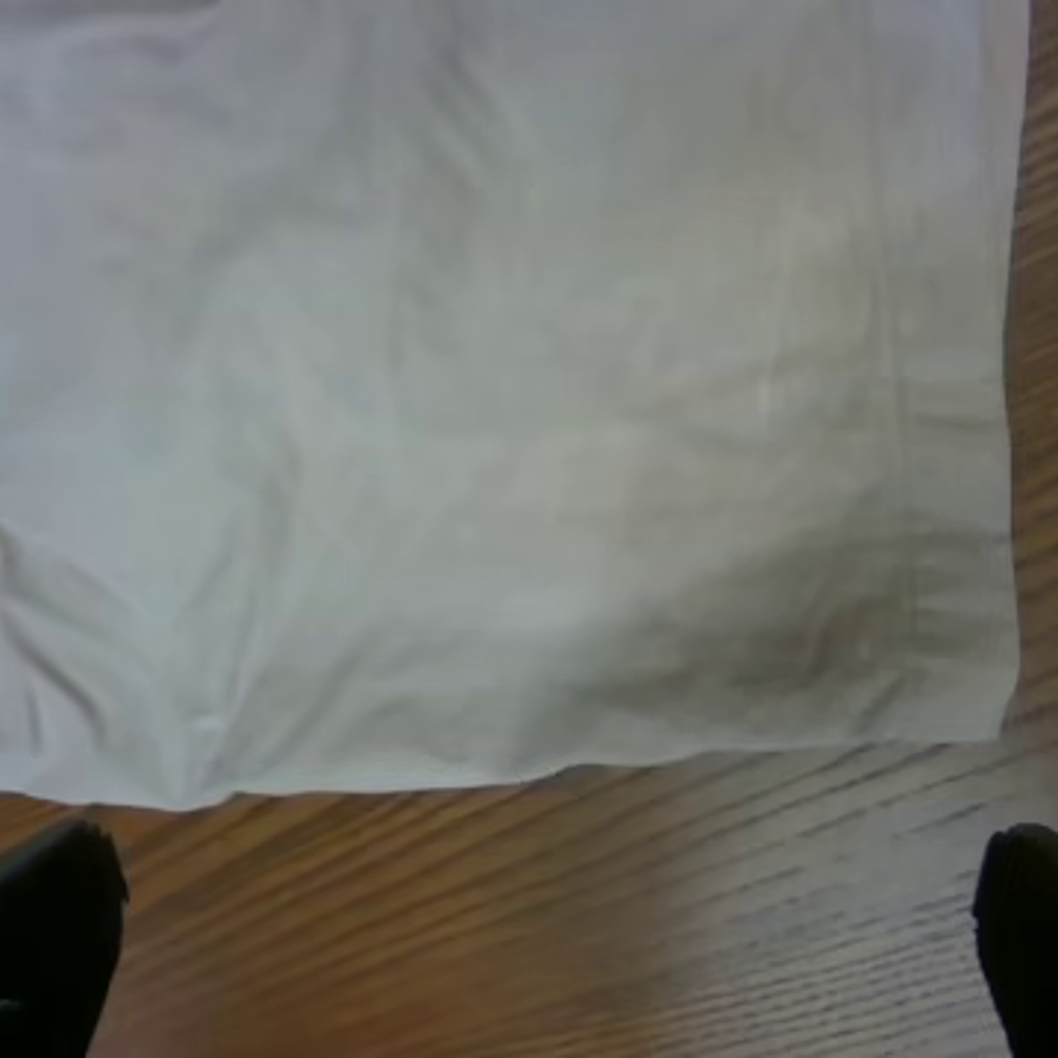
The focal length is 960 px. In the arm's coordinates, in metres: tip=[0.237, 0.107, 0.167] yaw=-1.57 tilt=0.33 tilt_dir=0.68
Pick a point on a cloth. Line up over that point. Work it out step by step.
Cloth: pixel (310, 398)
Going straight down, the gripper lands at: (684, 540)
Error right in the image: about -0.114 m
Error up in the image: about 0.038 m
Image right, in the arm's axes = (cos(yaw), sin(yaw)) = (cos(-1.57), sin(-1.57)) = (0.001, -1.000)
Image up, in the arm's axes = (-sin(yaw), cos(yaw)) = (1.000, 0.001)
Move = error right * image right + error up * image up = -0.114 * (0.001, -1.000) + 0.038 * (1.000, 0.001) = (0.038, 0.114) m
Goal = tip + move = (0.237, 0.107) + (0.038, 0.114) = (0.275, 0.221) m
Length of the move = sqrt(0.038^2 + 0.114^2) = 0.120 m
Lined up already (within 0.02 m)? 0.120 >= 0.02, so no
